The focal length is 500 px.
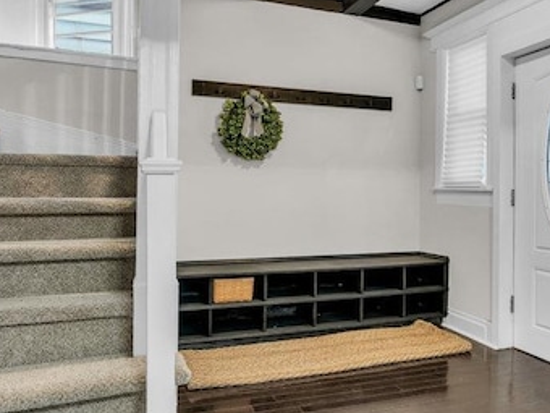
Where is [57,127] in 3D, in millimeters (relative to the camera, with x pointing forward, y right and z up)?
(3728, -1558, 576)

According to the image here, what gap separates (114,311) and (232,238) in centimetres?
180

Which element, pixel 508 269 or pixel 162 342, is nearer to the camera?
pixel 162 342

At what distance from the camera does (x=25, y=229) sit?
89.6 inches

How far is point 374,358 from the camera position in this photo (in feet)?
9.86

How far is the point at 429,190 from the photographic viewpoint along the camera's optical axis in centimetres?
395

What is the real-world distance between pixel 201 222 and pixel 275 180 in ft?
2.05

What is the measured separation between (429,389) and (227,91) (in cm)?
233

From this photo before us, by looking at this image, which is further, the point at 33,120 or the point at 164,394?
the point at 33,120

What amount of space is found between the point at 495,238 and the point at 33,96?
3364 millimetres

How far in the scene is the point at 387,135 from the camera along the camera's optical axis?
401cm

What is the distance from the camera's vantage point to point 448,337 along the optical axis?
11.2 feet

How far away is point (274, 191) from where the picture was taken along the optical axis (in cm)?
375

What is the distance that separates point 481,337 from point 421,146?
1.56 m

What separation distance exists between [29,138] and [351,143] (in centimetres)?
235

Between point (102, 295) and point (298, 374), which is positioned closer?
point (102, 295)

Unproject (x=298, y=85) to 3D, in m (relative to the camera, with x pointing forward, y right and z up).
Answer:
(3.78, 0.19, 0.92)

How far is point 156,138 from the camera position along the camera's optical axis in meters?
1.62

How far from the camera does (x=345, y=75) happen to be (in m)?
3.89

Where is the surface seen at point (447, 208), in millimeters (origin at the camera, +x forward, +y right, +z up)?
(3757, 1319, -11)

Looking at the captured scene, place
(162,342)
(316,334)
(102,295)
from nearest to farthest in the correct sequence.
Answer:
(162,342)
(102,295)
(316,334)

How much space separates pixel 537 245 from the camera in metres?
3.10

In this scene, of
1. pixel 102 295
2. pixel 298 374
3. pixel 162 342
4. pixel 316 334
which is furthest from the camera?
pixel 316 334
